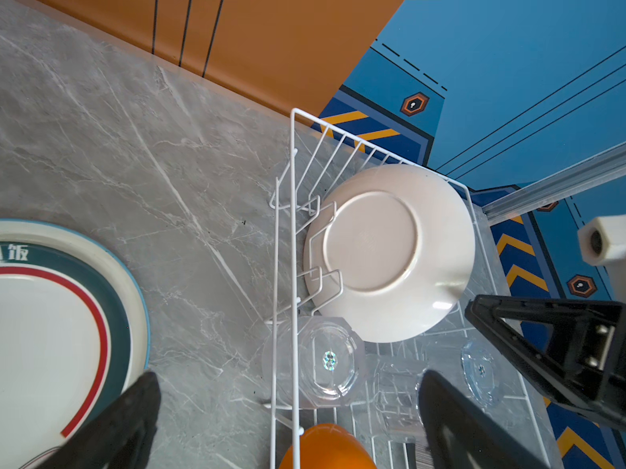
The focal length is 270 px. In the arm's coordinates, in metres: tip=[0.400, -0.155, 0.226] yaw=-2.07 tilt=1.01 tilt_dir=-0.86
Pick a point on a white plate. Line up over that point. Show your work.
White plate: pixel (398, 241)
Where the gripper would land: (182, 381)
Gap right in the picture ≈ 0.162 m
Gap up in the picture ≈ 0.116 m
Picture right, in the arm's axes = (cos(yaw), sin(yaw)) = (cos(-2.07), sin(-2.07)) = (-0.479, -0.878)
Picture up, in the arm's axes = (-sin(yaw), cos(yaw)) = (0.878, -0.479)
Move = gap right · picture right + gap up · picture up = 0.162 · (-0.479, -0.878) + 0.116 · (0.878, -0.479) = (0.024, -0.198) m
Goal = tip + move = (0.400, -0.155) + (0.024, -0.198) = (0.424, -0.353) m
Distance to move = √(0.024² + (-0.198)²) = 0.199 m
Lined up before moving (within 0.02 m)? 0.199 ≥ 0.02, so no
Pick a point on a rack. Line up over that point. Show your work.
Rack: pixel (323, 166)
Where the gripper would land: (182, 381)
Gap right in the picture ≈ 0.182 m
Gap up in the picture ≈ 0.306 m
Picture right, in the arm's axes = (cos(yaw), sin(yaw)) = (cos(-2.07), sin(-2.07)) = (-0.479, -0.878)
Picture up, in the arm's axes = (-sin(yaw), cos(yaw)) = (0.878, -0.479)
Move = gap right · picture right + gap up · picture up = 0.182 · (-0.479, -0.878) + 0.306 · (0.878, -0.479) = (0.181, -0.306) m
Goal = tip + move = (0.400, -0.155) + (0.181, -0.306) = (0.581, -0.461) m
Distance to move = √(0.181² + (-0.306)²) = 0.356 m
Lined up before moving (within 0.02 m)? 0.356 ≥ 0.02, so no
